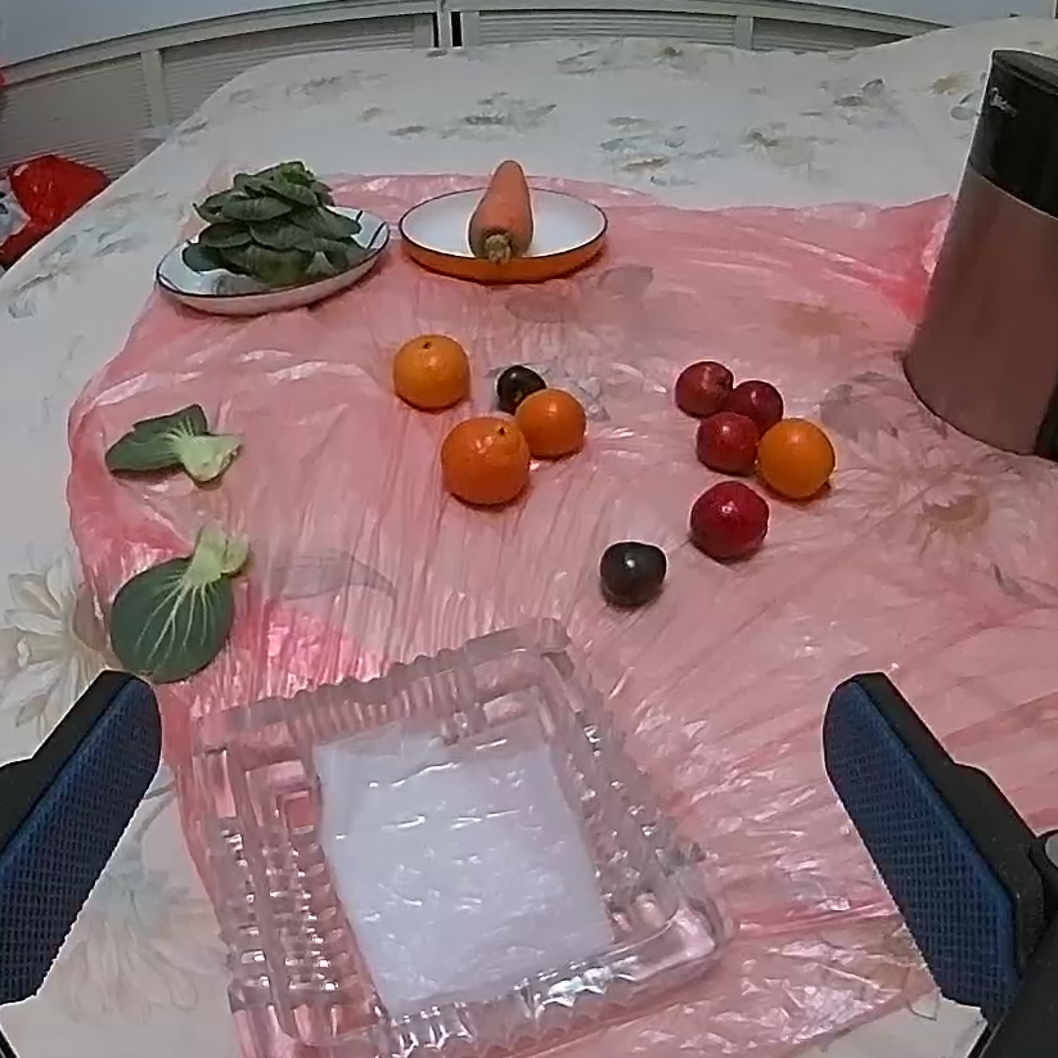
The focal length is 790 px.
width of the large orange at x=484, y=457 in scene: 4.3 cm.
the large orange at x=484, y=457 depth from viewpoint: 37.8 cm.
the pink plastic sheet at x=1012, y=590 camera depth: 30.9 cm.
